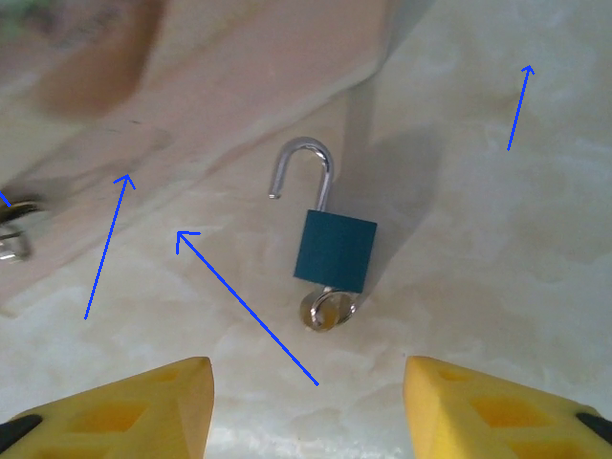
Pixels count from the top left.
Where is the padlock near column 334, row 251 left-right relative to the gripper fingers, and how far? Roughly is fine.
0.01 metres to the right.

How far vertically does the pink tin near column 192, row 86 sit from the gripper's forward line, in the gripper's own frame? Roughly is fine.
0.07 metres up.

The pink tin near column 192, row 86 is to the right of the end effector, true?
No.

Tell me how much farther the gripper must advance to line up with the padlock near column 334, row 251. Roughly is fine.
~0.04 metres.

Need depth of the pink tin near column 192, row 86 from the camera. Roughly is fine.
~0.08 metres.

